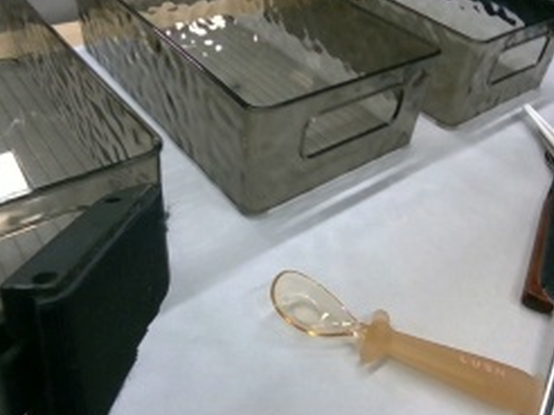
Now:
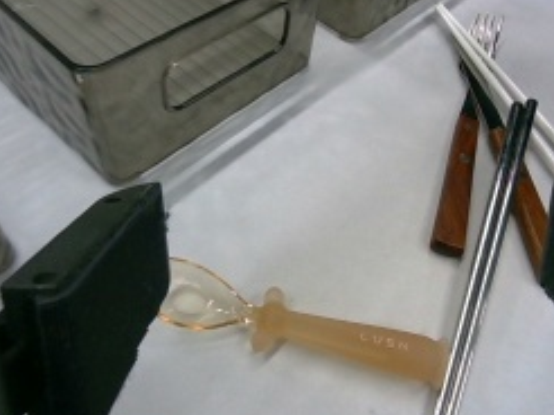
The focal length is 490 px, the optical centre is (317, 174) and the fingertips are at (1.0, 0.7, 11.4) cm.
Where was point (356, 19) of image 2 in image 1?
[453, 110]
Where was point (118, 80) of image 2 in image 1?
[274, 122]
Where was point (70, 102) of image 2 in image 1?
[231, 139]
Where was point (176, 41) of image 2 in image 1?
[318, 100]
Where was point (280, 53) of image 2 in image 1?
[390, 126]
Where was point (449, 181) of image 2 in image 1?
[539, 246]
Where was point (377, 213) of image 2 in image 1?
[471, 266]
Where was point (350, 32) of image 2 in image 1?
[446, 120]
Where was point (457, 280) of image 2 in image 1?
[548, 333]
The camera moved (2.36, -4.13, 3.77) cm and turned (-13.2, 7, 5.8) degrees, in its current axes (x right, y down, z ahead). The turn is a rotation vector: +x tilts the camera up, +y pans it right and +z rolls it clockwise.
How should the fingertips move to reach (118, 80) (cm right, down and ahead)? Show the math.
In image 1: (274, 122)
Lens distortion: small
Corrected for the turn = (274, 122) rotated by (13.2, -7, -5.8) degrees = (197, 9)
Shift in x = 197 - 118 = 79 px
Pixels from centre = 197 - 317 = -120 px
Depth = (focal length · move right - pixels from centre · move ahead) / shift = (490 · 2.36 - (-120) · 3.77) / 79 = (1156.4 - (-452.4)) / 79 = 1608.8 / 79 = 20.4 cm
Right of the camera = (x - centre x) · depth / focal length = (118 - 317) · 20.4 / 490 = -8.3 cm
Down from the camera = (y - centre y) · depth / focal length = (80 - 174) · 20.4 / 490 = -3.9 cm
Offset = (right, down, depth) - fingertips = (-8.3, -3.9, 20.4) - (1.0, 0.7, 11.4) = (-9.3, -4.6, 9.0) cm
Would closing now pinch that exact spot? no
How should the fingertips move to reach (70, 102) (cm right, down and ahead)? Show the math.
In image 1: (231, 139)
Lens distortion: small
Corrected for the turn = (231, 139) rotated by (13.2, -7, -5.8) degrees = (153, 32)
Shift in x = 153 - 70 = 83 px
Pixels from centre = 153 - 317 = -164 px
Depth = (focal length · move right - pixels from centre · move ahead) / shift = (490 · 2.36 - (-164) · 3.77) / 83 = (1156.4 - (-618.28)) / 83 = 1774.68 / 83 = 21.4 cm
Right of the camera = (x - centre x) · depth / focal length = (70 - 317) · 21.4 / 490 = -10.8 cm
Down from the camera = (y - centre y) · depth / focal length = (102 - 174) · 21.4 / 490 = -3.1 cm
Offset = (right, down, depth) - fingertips = (-10.8, -3.1, 21.4) - (1.0, 0.7, 11.4) = (-11.8, -3.8, 10.0) cm
Would closing now pinch that exact spot? no
